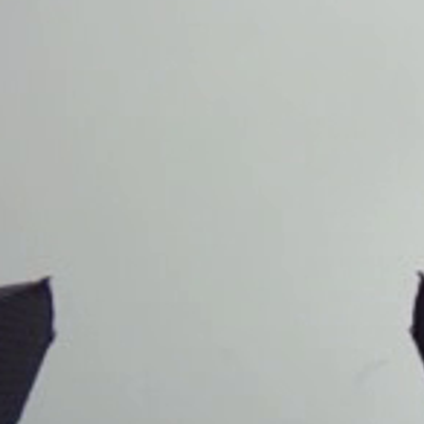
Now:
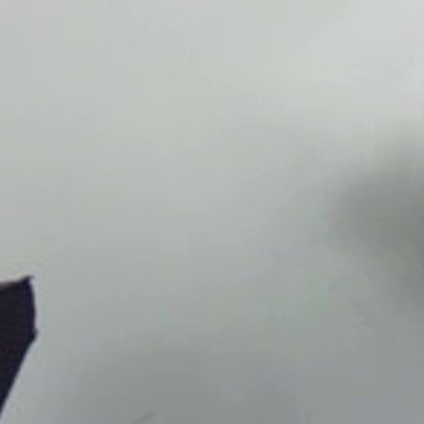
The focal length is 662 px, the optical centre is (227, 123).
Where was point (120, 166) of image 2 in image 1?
[393, 172]
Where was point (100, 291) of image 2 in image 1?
[364, 261]
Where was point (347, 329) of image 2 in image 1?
out of view
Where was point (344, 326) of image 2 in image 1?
out of view
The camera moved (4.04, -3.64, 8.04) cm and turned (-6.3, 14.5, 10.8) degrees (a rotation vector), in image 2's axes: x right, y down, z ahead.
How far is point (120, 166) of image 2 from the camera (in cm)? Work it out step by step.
Match in image 1: (393, 172)
Lens distortion: too large to triangulate
Depth ≈ 25.1 cm
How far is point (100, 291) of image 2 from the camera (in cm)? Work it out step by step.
Match in image 1: (364, 261)
Lens distortion: too large to triangulate
Depth ≈ 23.3 cm
